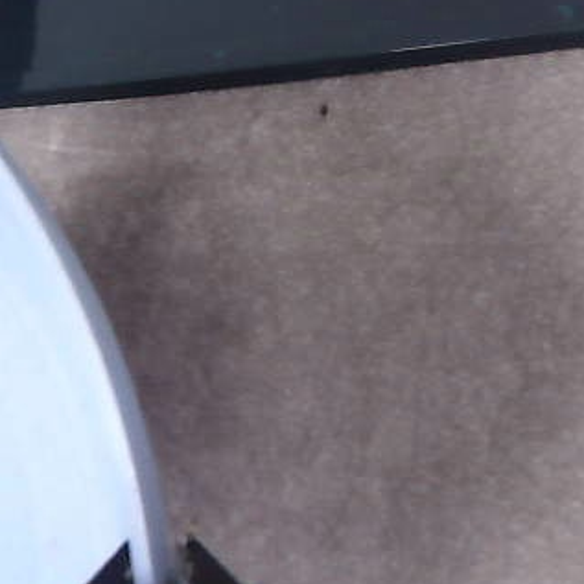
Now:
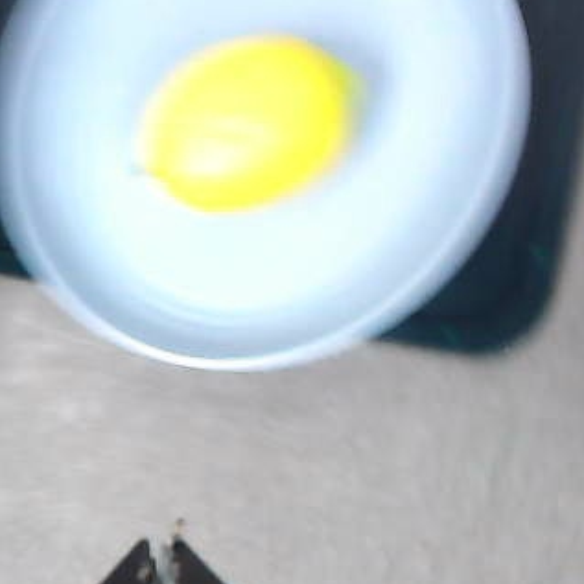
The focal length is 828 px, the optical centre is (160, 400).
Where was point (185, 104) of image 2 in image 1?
out of view
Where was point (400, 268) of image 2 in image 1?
out of view
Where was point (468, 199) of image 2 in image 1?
out of view
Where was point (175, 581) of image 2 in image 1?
on the gripper
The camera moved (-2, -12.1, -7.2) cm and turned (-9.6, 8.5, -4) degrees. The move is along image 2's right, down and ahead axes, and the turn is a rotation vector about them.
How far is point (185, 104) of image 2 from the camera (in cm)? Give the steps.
Match in image 1: out of view, so can't triangulate
Estimated depth: about 29.0 cm
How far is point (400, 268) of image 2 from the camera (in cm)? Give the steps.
Match in image 1: out of view, so can't triangulate
Estimated depth: about 30.2 cm
